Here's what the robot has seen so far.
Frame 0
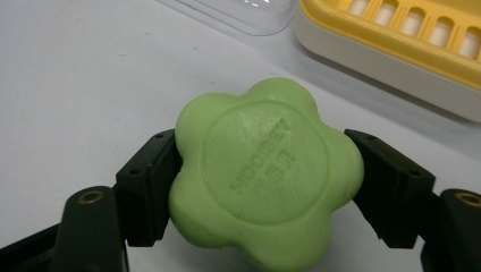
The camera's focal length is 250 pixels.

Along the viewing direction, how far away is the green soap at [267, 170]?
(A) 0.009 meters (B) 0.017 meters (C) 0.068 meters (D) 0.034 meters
C
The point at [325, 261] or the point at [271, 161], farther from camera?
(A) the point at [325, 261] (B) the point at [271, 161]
A
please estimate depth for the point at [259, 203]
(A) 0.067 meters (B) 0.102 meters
A
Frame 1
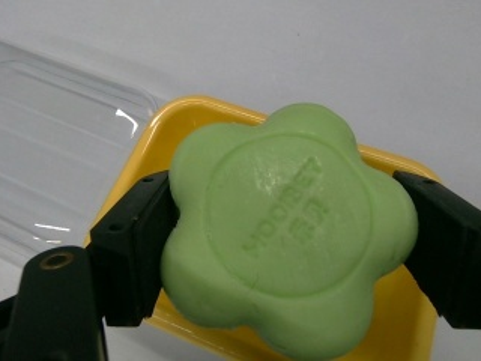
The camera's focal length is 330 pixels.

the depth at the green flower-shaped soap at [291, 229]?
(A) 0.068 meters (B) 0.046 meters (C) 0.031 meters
A
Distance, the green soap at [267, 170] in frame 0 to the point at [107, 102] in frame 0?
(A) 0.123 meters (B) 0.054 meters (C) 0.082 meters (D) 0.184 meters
A
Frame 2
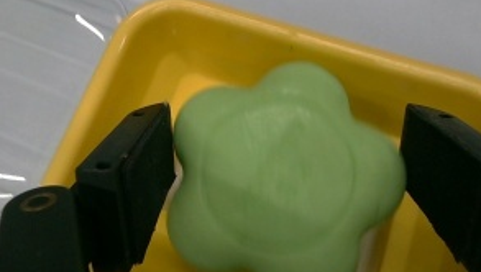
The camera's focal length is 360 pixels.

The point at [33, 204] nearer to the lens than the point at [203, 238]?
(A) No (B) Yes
B
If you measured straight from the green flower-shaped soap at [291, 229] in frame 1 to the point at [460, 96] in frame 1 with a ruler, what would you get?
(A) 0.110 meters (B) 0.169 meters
B
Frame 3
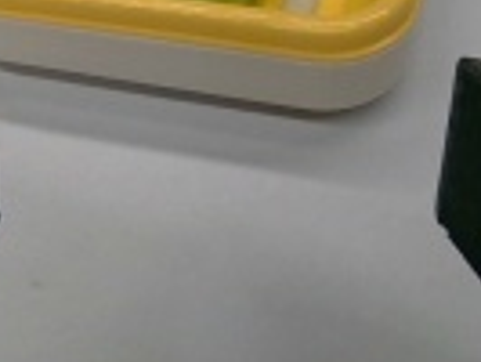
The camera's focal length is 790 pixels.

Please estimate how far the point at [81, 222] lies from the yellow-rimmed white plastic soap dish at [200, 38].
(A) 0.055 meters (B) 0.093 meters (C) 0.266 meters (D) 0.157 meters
A
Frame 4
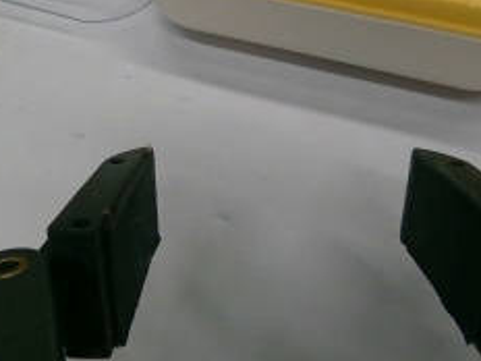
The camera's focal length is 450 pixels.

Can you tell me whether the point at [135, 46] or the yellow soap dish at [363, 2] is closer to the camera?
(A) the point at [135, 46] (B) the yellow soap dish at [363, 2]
B
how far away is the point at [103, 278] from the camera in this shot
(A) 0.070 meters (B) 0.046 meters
A
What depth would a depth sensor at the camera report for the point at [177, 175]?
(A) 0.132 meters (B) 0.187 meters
A
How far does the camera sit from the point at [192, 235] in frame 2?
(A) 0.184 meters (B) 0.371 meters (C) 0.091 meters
C
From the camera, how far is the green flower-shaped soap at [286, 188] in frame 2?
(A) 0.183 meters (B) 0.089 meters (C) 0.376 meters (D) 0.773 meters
B
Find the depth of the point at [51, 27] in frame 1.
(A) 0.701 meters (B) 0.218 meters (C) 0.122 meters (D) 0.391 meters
B
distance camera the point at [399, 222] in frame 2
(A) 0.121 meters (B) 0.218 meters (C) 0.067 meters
A
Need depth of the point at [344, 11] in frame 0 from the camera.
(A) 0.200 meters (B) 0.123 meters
B
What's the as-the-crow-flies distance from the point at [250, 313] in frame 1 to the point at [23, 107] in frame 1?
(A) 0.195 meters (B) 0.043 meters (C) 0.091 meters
A
